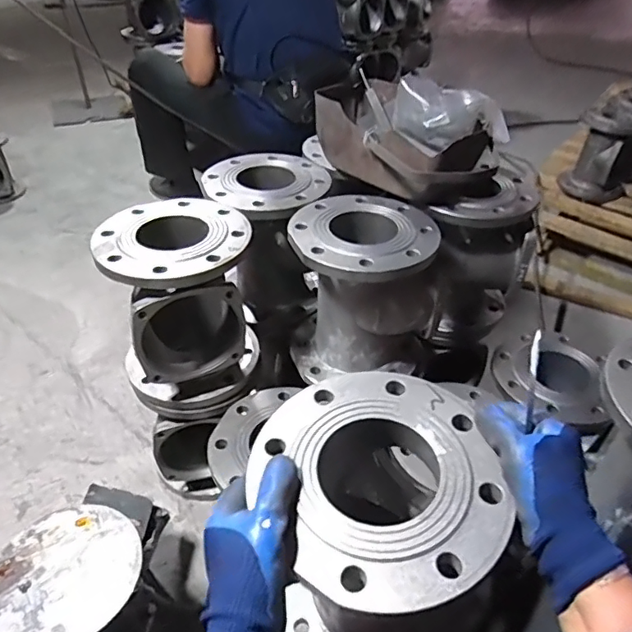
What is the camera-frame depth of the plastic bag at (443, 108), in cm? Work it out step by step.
Edge pixels: (392, 105), (509, 135)
Actual size across the view ≈ 18.9 cm
Size in the image = √((509 − 392)² + (135 − 105)²) = 121 px
Focal length ≈ 520 px
Depth = focal length × actual size / size in the image = 520 × 18.9 / 121 = 81.2 cm
